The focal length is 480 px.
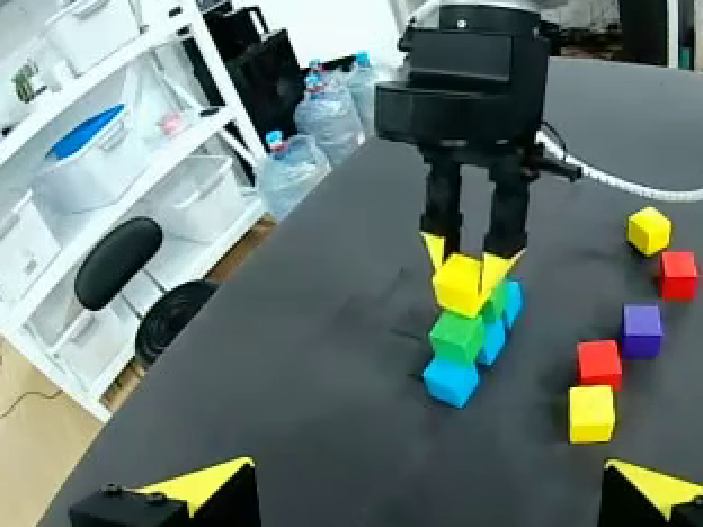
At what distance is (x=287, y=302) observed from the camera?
51.0 centimetres

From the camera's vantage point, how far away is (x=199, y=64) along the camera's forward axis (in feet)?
6.071

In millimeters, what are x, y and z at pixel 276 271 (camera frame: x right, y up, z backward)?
(-89, -9, -556)

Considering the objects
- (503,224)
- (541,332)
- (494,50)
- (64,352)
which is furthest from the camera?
(64,352)

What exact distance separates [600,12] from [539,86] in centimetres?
314.4

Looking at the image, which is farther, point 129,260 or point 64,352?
point 64,352

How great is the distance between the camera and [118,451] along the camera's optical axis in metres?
0.438

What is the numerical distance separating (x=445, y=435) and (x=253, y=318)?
258 mm

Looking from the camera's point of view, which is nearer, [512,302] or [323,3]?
[512,302]

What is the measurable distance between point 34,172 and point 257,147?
934 millimetres

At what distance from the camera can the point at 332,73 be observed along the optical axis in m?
2.122

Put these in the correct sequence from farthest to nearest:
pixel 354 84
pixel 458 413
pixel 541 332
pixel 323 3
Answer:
pixel 323 3 → pixel 354 84 → pixel 541 332 → pixel 458 413

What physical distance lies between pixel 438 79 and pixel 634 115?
1.507ft

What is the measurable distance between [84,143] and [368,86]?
3.949 feet

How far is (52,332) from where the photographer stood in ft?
5.180

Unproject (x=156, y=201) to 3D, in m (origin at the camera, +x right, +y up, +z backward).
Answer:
(-0.796, 0.255, -1.805)

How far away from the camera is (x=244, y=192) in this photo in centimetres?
194.8

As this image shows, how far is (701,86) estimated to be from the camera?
559mm

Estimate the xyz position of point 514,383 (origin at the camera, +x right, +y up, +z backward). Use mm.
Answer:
(127, -94, -347)

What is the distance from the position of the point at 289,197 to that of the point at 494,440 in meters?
1.393

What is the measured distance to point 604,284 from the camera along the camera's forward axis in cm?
38.0

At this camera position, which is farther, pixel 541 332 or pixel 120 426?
pixel 120 426

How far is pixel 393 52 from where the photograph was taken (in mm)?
2880
